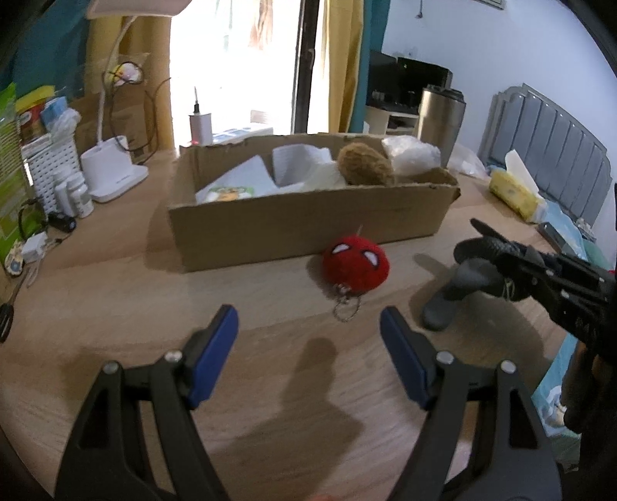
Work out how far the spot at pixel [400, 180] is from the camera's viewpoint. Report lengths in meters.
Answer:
0.228m
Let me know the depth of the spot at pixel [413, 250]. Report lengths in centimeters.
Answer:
21.8cm
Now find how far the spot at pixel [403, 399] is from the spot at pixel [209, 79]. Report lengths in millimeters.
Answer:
1891mm
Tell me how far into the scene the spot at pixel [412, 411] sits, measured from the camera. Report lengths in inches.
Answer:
4.3in
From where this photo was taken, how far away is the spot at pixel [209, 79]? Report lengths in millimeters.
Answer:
1263mm
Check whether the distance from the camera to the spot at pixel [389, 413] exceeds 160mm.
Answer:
nope
